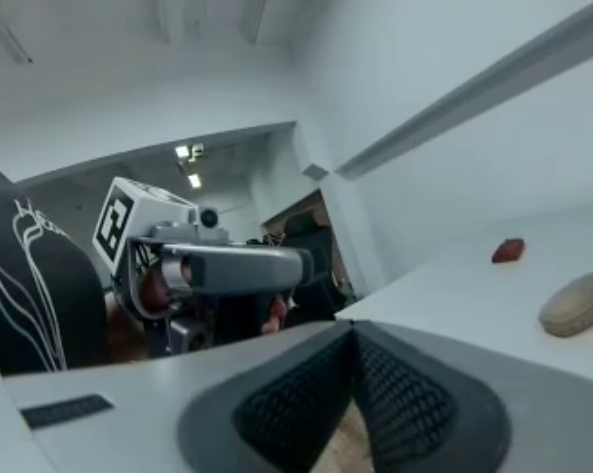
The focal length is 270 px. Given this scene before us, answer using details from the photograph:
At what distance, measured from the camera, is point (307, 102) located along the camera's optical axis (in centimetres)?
251.3

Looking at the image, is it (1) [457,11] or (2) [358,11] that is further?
(2) [358,11]

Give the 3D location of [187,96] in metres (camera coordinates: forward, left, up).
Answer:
(2.270, 1.035, 1.213)

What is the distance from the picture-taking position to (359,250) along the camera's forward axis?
8.524 ft

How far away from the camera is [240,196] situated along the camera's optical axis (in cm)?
555.9

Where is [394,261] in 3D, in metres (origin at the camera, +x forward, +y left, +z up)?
(2.372, -0.864, -0.248)

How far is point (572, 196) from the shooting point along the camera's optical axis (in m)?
0.819

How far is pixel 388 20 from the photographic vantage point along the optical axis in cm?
124.7

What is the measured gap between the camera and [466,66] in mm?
946

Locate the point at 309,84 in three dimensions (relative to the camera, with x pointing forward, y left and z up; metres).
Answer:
(2.401, -0.080, 1.466)

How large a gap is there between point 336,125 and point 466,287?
1888mm

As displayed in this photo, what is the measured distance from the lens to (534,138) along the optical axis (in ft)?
2.939

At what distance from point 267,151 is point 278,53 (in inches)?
83.22

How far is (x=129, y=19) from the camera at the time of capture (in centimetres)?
190.6

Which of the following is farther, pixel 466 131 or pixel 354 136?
pixel 354 136

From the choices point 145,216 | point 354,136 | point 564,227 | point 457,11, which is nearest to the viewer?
point 145,216

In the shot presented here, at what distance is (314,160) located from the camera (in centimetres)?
252.5

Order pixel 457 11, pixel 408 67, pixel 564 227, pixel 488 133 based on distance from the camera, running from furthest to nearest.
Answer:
pixel 408 67, pixel 488 133, pixel 457 11, pixel 564 227

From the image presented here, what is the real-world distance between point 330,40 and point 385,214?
1541mm

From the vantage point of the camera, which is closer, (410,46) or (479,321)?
(479,321)

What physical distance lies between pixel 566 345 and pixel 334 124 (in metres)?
2.257

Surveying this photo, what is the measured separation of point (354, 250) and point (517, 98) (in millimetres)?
1924

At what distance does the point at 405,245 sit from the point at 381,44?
1.541 metres
